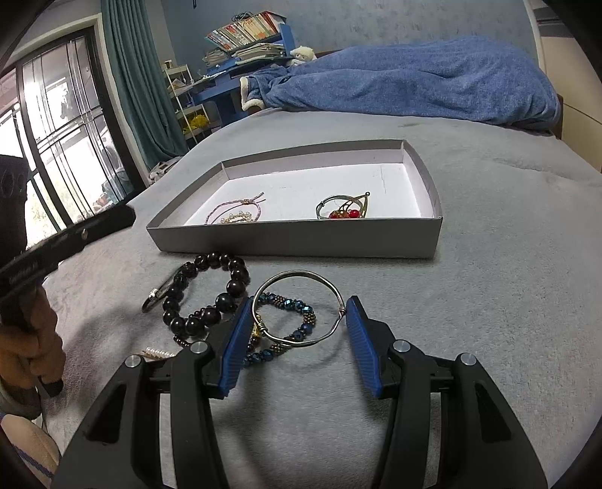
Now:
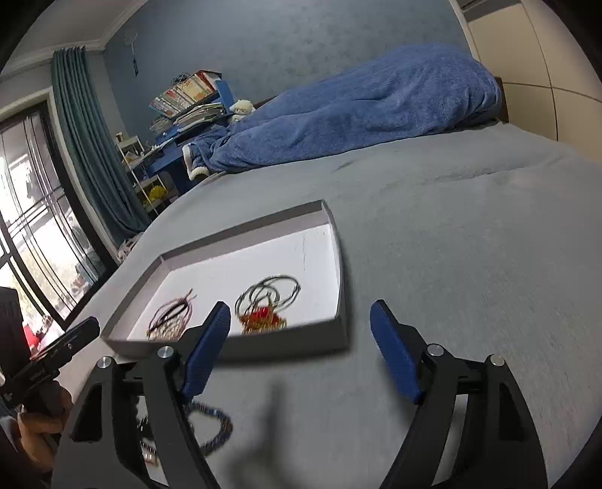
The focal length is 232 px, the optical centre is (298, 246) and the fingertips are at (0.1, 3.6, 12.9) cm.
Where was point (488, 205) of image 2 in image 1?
[538, 191]
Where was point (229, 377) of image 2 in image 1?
[312, 269]
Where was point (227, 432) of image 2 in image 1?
[309, 326]
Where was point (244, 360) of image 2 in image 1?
[328, 256]
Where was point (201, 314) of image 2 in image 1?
[273, 215]
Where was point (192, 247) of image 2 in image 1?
[259, 158]
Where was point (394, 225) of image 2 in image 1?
[461, 180]
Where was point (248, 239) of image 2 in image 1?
[321, 160]
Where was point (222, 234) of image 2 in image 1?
[294, 150]
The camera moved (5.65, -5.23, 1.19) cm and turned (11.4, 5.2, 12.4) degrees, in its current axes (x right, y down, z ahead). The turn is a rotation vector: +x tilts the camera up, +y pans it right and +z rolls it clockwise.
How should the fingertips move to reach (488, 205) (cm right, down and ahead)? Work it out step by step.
Same point in image 1: (538, 191)
Lens distortion: too large to triangulate
Estimated depth ≈ 21.6 cm
Right of the camera ≈ 24.0 cm
Down from the camera ≈ -5.2 cm
Offset = (right, down, depth) − fingertips = (24.0, -5.2, 21.6) − (0.1, 3.6, 12.9) = (23.9, -8.8, 8.7) cm
Would closing now pinch that exact spot? no
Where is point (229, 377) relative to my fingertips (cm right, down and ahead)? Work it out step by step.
Same point in image 1: (312, 269)
Lens distortion: too large to triangulate
Estimated depth ≈ 15.8 cm
Right of the camera ≈ -5.5 cm
Down from the camera ≈ 10.4 cm
Offset = (right, down, depth) − fingertips = (-5.5, 10.4, 15.8) − (0.1, 3.6, 12.9) = (-5.6, 6.8, 2.9) cm
Would closing now pinch that exact spot? no
